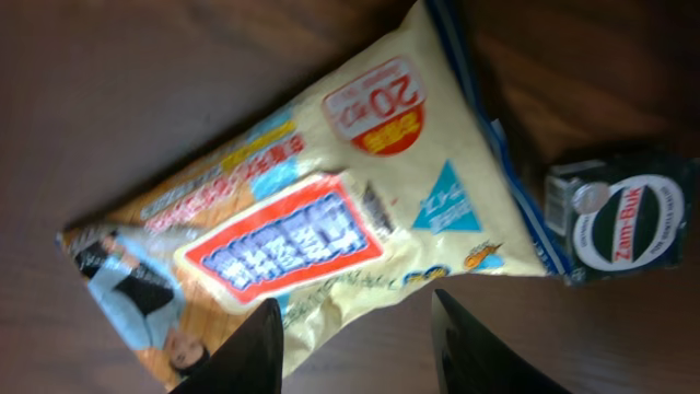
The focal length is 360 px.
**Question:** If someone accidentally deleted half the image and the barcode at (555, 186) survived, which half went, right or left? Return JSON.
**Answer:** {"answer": "left"}

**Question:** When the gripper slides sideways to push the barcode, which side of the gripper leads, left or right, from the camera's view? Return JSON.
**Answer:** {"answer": "right"}

